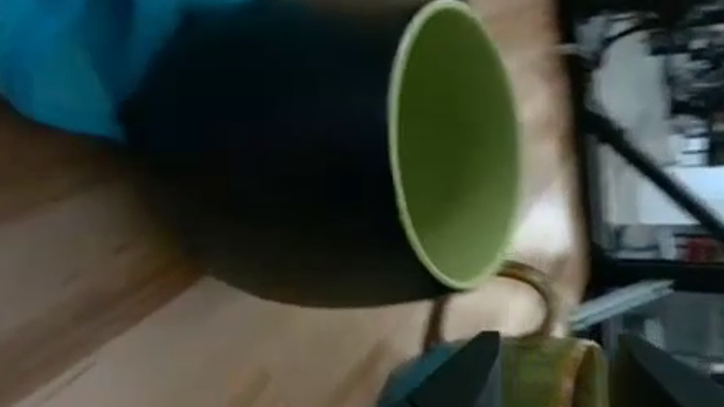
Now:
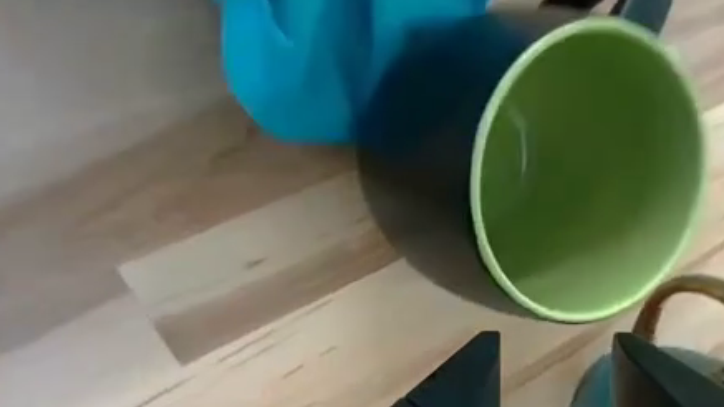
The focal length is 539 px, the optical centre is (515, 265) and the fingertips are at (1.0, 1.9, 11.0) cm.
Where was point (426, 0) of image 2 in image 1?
out of view
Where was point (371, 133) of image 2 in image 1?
[156, 121]
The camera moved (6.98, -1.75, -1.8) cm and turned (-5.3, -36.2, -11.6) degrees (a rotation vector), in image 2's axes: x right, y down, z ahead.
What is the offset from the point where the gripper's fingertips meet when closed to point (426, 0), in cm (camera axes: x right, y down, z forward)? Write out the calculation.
Match in image 1: out of view, so can't triangulate
Estimated depth: about 20.4 cm
Right of the camera = (x - centre x) * depth / focal length = (426 - 515) * 20.4 / 539 = -3.4 cm
Down from the camera = (y - centre y) * depth / focal length = (0 - 265) * 20.4 / 539 = -10.0 cm
Offset = (right, down, depth) - fingertips = (-3.4, -10.0, 20.4) - (1.0, 1.9, 11.0) = (-4.4, -11.9, 9.4) cm
Between the fingers? no
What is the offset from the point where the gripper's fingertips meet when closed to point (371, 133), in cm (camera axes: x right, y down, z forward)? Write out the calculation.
Match in image 1: (156, 121)
Lens distortion: small
Without the rotation = (156, 121) rotated by (5.3, 36.2, 11.6) degrees = (568, 64)
Disparity in x = 568 - 371 = 197 px
Pixels from centre = 568 - 515 = 53 px
Depth = (focal length * move right - pixels from centre * move ahead) / disparity = (539 * 6.98 - 53 * (-1.8)) / 197 = (3762.22 - (-95.4)) / 197 = 3857.62 / 197 = 19.6 cm
Right of the camera = (x - centre x) * depth / focal length = (371 - 515) * 19.6 / 539 = -5.2 cm
Down from the camera = (y - centre y) * depth / focal length = (133 - 265) * 19.6 / 539 = -4.8 cm
Offset = (right, down, depth) - fingertips = (-5.2, -4.8, 19.6) - (1.0, 1.9, 11.0) = (-6.2, -6.7, 8.6) cm
Between the fingers? no
